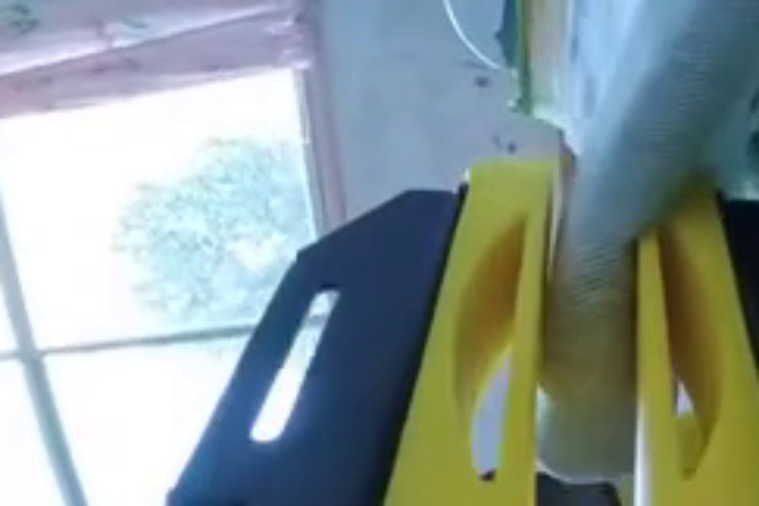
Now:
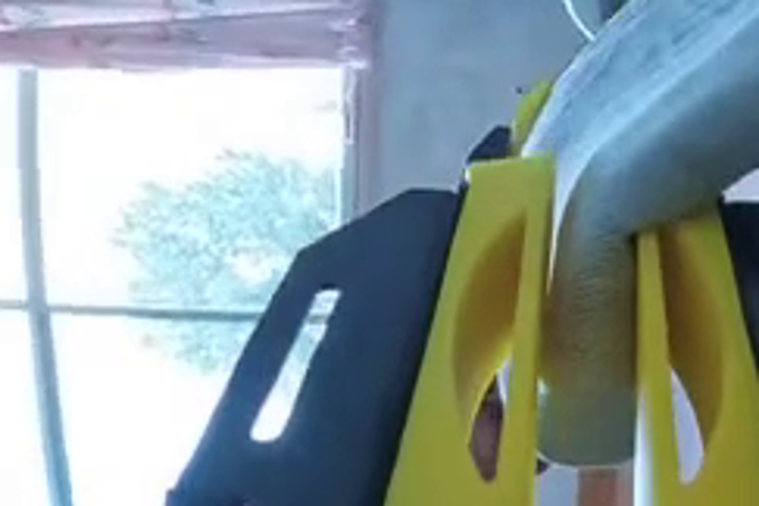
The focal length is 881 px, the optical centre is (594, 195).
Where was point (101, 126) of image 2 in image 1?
[59, 163]
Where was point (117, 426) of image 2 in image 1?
[123, 460]
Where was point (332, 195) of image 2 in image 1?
[304, 187]
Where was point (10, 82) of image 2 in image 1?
out of view
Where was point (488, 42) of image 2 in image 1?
[430, 22]
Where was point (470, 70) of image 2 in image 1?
[416, 52]
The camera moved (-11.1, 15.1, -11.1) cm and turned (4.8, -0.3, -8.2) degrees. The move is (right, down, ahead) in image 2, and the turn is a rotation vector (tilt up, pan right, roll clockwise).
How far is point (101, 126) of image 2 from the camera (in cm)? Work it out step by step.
Same point in image 1: (59, 163)
Lens distortion: too large to triangulate
Estimated depth: about 387.0 cm
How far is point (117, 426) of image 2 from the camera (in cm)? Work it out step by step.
Same point in image 1: (123, 460)
Lens distortion: too large to triangulate
Estimated depth: about 424.3 cm
